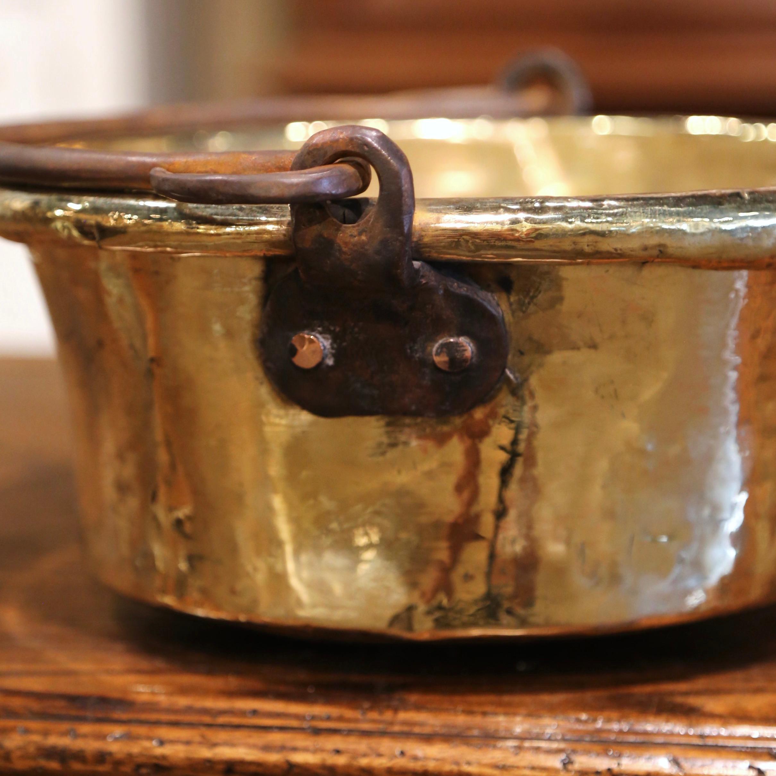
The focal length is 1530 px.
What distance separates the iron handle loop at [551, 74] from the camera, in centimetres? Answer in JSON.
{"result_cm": 56.2}
